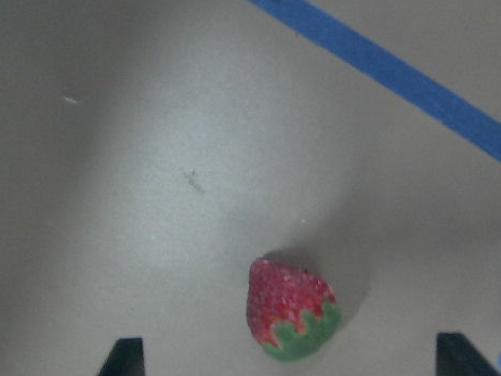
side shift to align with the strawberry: 0.2 centimeters right.
